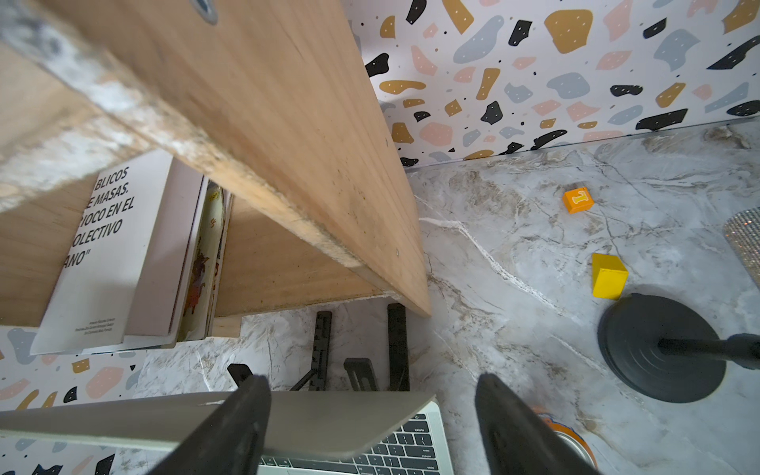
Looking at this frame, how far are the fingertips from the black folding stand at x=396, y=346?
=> 34.4 cm
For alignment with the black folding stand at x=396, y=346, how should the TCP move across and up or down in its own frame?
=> right 3.2 cm, then down 24.4 cm
